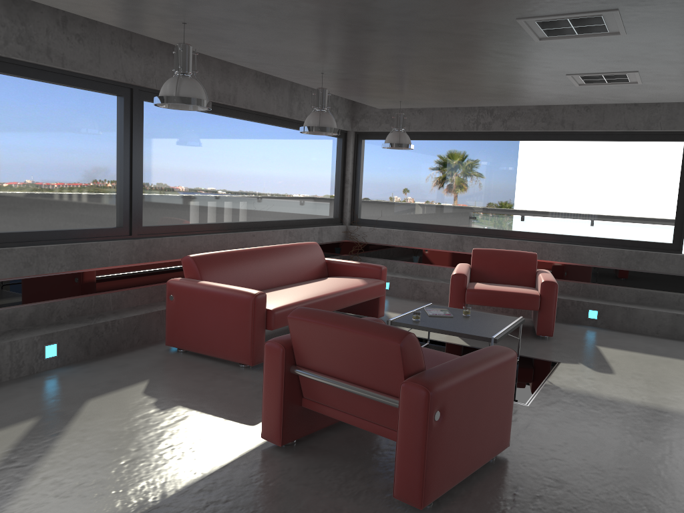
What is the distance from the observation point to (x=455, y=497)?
10.2 ft

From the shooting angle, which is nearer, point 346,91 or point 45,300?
point 45,300

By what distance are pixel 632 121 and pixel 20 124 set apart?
678 cm

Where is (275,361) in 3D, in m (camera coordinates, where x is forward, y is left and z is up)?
(3.48, 0.39, -0.62)

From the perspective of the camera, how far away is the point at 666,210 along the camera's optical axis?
745 centimetres

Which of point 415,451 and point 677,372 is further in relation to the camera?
point 677,372

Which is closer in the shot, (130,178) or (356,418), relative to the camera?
(356,418)

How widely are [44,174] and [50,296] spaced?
1046mm

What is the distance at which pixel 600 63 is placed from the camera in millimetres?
4602

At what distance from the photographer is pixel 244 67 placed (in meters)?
6.98

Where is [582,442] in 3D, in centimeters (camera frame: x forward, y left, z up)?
(389, -158, -122)

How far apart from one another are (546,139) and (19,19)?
20.7ft

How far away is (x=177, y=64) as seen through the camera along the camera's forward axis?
4023 millimetres

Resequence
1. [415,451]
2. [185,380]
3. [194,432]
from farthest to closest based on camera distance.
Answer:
[185,380] > [194,432] > [415,451]

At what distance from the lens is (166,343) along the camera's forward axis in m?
5.49

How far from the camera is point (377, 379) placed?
3.12m

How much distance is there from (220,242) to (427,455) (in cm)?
459

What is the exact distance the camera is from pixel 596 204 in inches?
309

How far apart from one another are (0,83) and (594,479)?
509 centimetres

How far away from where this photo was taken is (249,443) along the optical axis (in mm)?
3627

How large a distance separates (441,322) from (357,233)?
169 inches

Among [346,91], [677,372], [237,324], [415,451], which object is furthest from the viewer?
[346,91]

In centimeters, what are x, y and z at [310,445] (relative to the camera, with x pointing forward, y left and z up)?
(365, 19, -116)
